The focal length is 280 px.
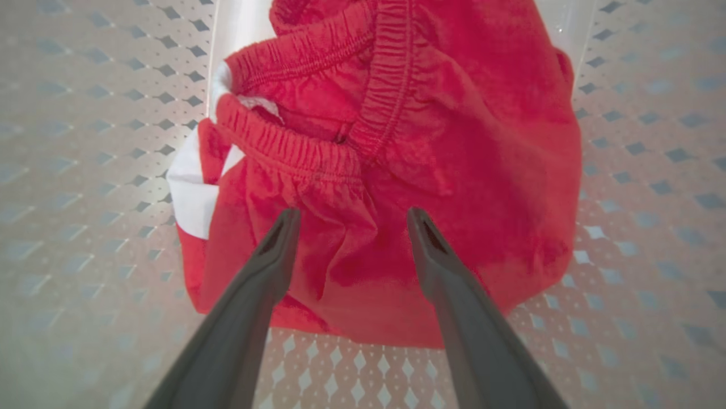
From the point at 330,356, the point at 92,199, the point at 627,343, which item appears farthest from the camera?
the point at 330,356

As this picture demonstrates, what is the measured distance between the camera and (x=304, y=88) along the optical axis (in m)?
0.14

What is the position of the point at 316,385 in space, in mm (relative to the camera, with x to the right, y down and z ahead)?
(-22, 90, 128)

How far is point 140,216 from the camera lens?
13.4cm

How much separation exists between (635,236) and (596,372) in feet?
0.16

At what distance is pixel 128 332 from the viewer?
0.12 m

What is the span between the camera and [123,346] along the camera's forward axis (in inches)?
4.35

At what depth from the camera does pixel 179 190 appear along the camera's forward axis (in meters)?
0.14

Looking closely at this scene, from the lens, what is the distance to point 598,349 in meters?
0.10

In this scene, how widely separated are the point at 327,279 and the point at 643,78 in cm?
15.0

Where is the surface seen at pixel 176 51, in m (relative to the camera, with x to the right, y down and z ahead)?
(-0.092, -0.071, 0.133)

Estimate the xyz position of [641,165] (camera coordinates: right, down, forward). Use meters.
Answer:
(0.098, -0.011, 0.094)

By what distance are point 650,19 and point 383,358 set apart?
0.19 metres

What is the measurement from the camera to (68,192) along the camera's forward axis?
10.3cm

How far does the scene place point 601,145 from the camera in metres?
0.11

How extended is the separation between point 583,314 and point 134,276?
19.5 cm

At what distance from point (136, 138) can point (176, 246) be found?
0.200 ft

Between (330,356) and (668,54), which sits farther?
(330,356)

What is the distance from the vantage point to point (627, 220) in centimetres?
9.6

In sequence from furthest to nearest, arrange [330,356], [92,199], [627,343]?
[330,356], [92,199], [627,343]

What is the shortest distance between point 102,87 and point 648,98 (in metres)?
0.21

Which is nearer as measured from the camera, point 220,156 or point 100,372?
point 100,372
